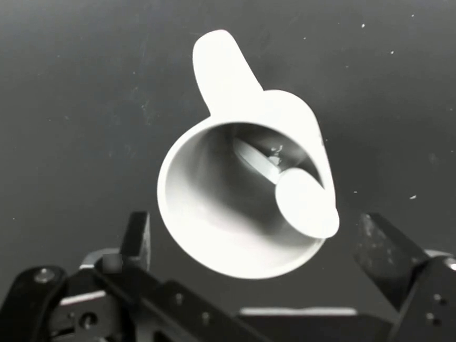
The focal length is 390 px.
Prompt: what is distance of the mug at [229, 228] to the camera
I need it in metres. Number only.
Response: 0.236

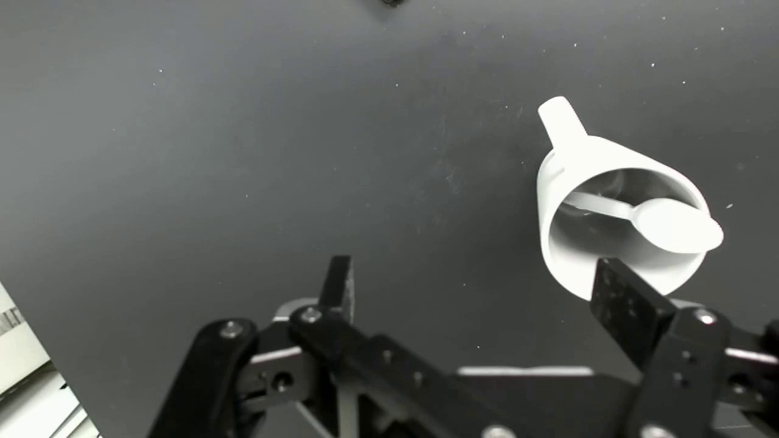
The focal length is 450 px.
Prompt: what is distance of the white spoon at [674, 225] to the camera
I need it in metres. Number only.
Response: 0.249

